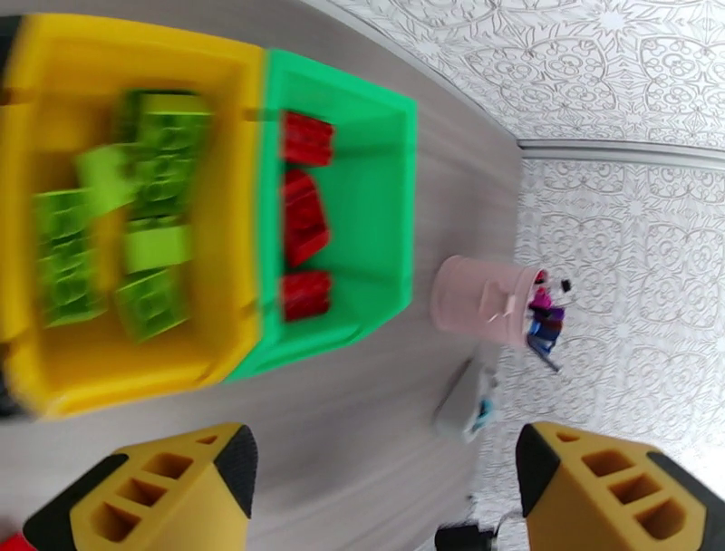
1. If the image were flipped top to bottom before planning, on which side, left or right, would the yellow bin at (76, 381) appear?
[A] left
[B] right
A
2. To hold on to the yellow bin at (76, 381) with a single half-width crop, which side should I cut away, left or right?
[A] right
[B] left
A
